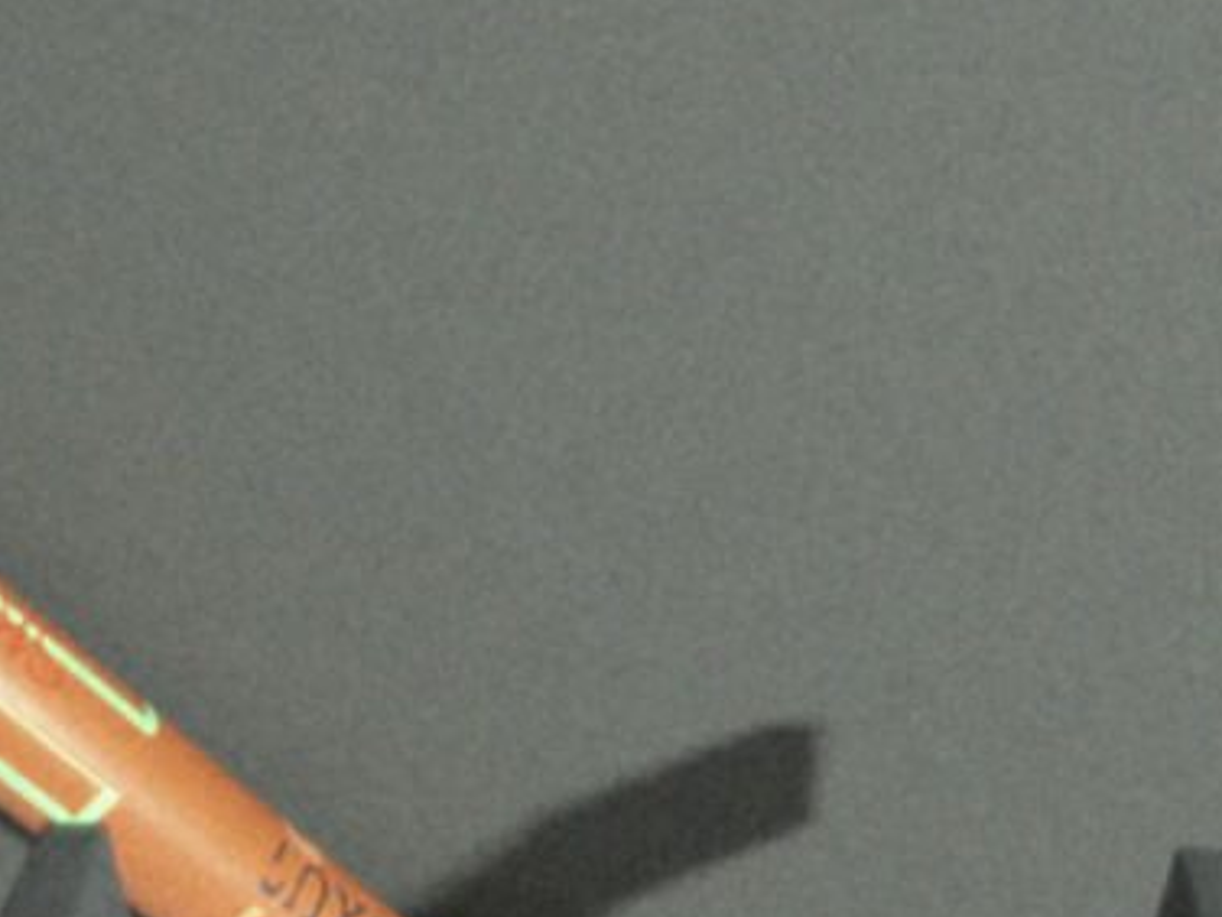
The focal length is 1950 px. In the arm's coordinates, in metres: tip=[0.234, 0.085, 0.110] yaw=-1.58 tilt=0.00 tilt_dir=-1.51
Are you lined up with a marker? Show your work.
Marker: at (11, 700)
Going straight down, the gripper lands at: (645, 634)
Error right in the image ≈ -0.047 m
Error up in the image ≈ 0.003 m
Image right, in the arm's axes = (cos(yaw), sin(yaw)) = (cos(-1.58), sin(-1.58)) = (-0.009, -1.000)
Image up, in the arm's axes = (-sin(yaw), cos(yaw)) = (1.000, -0.009)
Move = error right * image right + error up * image up = -0.047 * (-0.009, -1.000) + 0.003 * (1.000, -0.009) = (0.003, 0.047) m
Goal = tip + move = (0.234, 0.085) + (0.003, 0.047) = (0.237, 0.132) m
Length of the move = sqrt(0.003^2 + 0.047^2) = 0.047 m
Lined up (within 0.02 m)? 0.047 >= 0.02, so no
